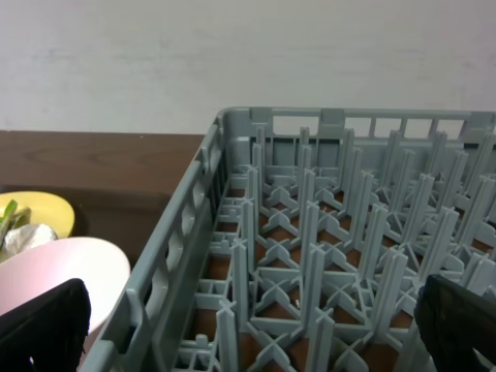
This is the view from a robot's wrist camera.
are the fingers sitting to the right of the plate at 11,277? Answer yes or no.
yes
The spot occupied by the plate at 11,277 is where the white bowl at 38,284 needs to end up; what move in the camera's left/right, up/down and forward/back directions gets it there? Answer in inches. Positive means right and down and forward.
(-0.6, -0.4, -0.5)
